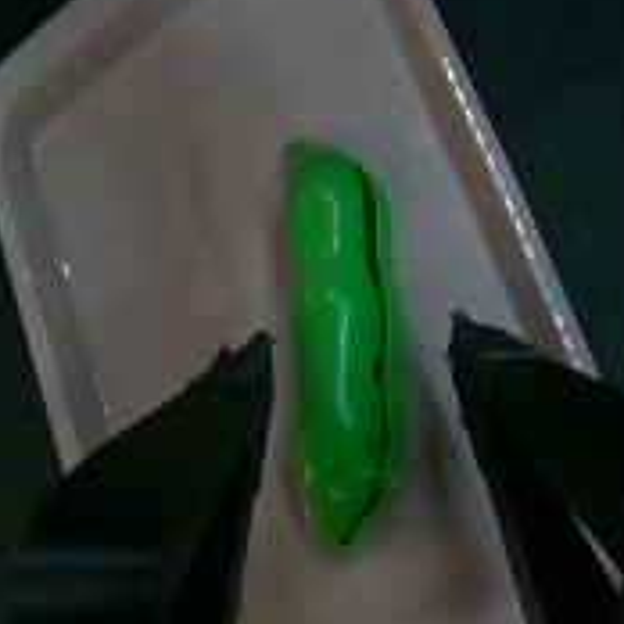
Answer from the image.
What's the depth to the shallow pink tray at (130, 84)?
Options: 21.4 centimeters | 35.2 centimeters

21.4 centimeters

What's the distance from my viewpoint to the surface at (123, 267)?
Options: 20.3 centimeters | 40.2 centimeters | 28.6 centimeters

20.3 centimeters

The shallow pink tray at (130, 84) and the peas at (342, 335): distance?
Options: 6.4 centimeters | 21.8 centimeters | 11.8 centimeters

11.8 centimeters

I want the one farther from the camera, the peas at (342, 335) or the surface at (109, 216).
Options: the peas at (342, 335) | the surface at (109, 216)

the surface at (109, 216)

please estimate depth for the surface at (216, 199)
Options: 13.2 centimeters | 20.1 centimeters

20.1 centimeters

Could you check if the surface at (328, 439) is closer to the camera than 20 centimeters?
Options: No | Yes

Yes

